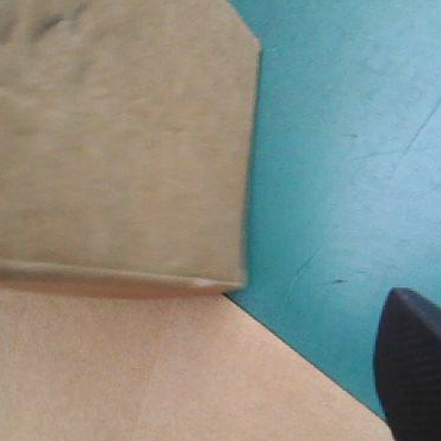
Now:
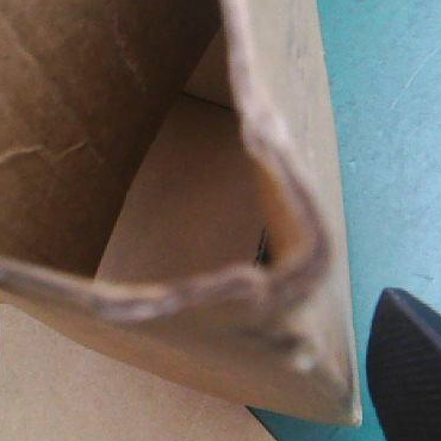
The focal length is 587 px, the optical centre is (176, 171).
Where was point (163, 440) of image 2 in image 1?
[148, 327]
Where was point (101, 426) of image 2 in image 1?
[94, 327]
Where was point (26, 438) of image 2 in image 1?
[33, 352]
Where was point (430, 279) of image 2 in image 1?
[355, 136]
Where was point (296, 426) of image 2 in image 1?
[258, 289]
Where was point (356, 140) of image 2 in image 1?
[274, 26]
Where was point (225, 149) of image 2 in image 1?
hidden
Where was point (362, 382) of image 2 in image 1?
[309, 239]
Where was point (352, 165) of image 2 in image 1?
[273, 50]
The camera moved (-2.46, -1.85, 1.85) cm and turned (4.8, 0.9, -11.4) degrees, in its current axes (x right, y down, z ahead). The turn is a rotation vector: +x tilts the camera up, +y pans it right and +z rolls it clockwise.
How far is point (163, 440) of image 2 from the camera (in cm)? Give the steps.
In image 1: (148, 327)
Lens distortion: small
Without the rotation = (148, 327) rotated by (-4.8, -0.9, 11.4) degrees = (102, 371)
Shift in y = 371 - 440 = -69 px
Pixels from centre = 371 - 171 = 200 px
Depth = (focal length * move down - pixels from centre * move ahead) / shift = (587 * (-1.85) - 200 * 1.85) / (-69) = (-1085.95 - 370) / (-69) = -1455.95 / (-69) = 21.1 cm
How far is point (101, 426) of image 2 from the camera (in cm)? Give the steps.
In image 1: (94, 327)
Lens distortion: small
Without the rotation = (94, 327) rotated by (-4.8, -0.9, 11.4) degrees = (47, 360)
Shift in y = 360 - 426 = -66 px
Pixels from centre = 360 - 171 = 189 px
Depth = (focal length * move down - pixels from centre * move ahead) / shift = (587 * (-1.85) - 189 * 1.85) / (-66) = (-1085.95 - 349.65) / (-66) = -1435.6 / (-66) = 21.8 cm
